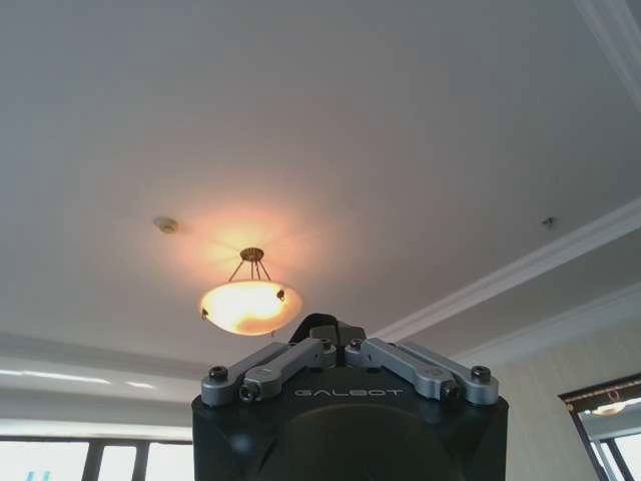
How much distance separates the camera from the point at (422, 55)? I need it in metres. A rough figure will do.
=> Roughly 1.47 metres.
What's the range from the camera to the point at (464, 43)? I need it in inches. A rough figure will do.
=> Roughly 57 inches.
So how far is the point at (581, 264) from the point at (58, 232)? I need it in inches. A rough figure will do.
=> Roughly 128 inches.
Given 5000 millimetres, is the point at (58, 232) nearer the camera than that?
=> Yes.
